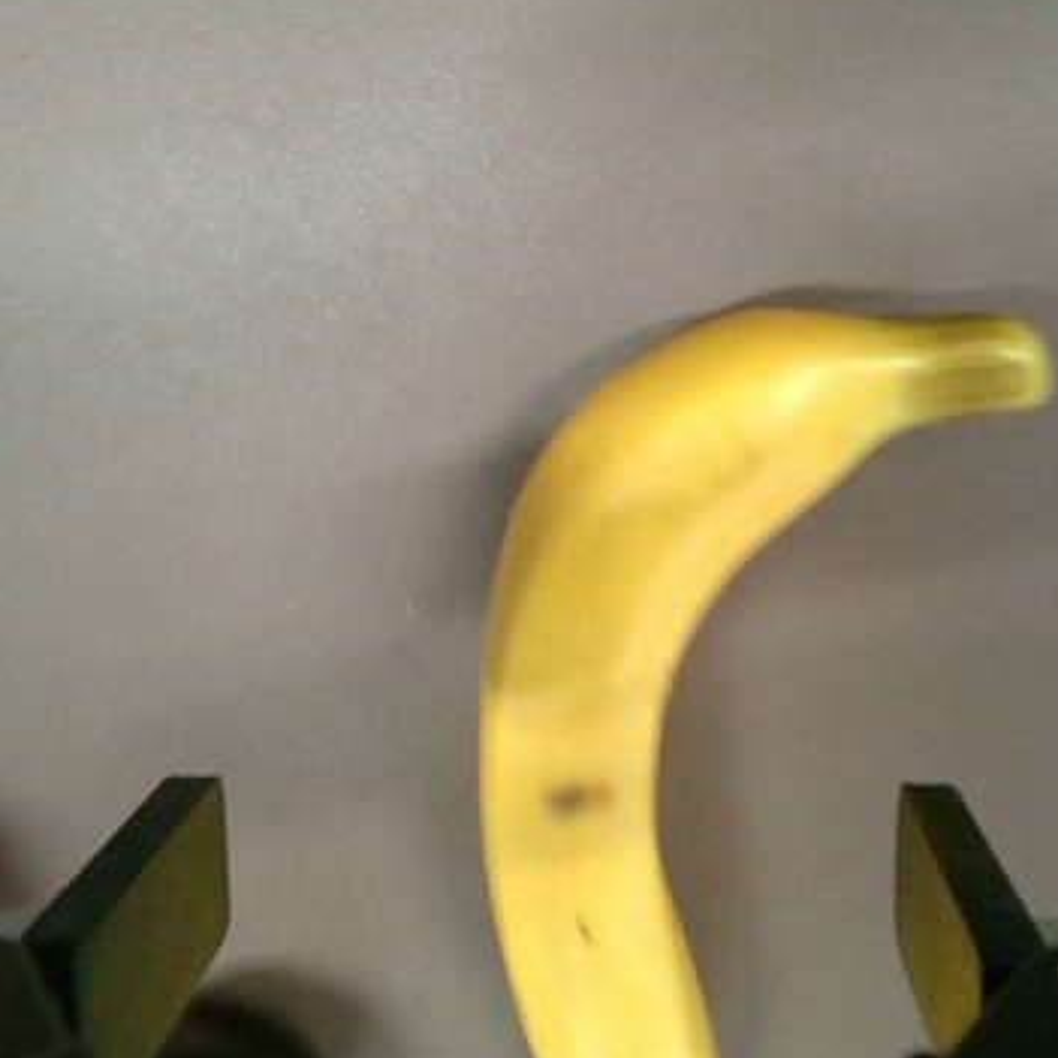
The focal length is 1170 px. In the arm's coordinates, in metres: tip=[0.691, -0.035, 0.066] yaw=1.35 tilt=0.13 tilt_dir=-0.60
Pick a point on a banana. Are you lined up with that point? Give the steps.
Banana: pixel (727, 429)
Going straight down, the gripper lands at: (582, 730)
Error right in the image ≈ 0.025 m
Error up in the image ≈ 0.051 m
Image right, in the arm's axes = (cos(yaw), sin(yaw)) = (cos(1.35), sin(1.35)) = (0.219, 0.976)
Image up, in the arm's axes = (-sin(yaw), cos(yaw)) = (-0.976, 0.219)
Move = error right * image right + error up * image up = 0.025 * (0.219, 0.976) + 0.051 * (-0.976, 0.219) = (-0.044, 0.036) m
New position = tip + move = (0.691, -0.035) + (-0.044, 0.036) = (0.647, 0.001) m
Distance to move = sqrt((-0.044)^2 + 0.036^2) = 0.057 m
Lined up (within 0.02 m)? 0.057 >= 0.02, so no
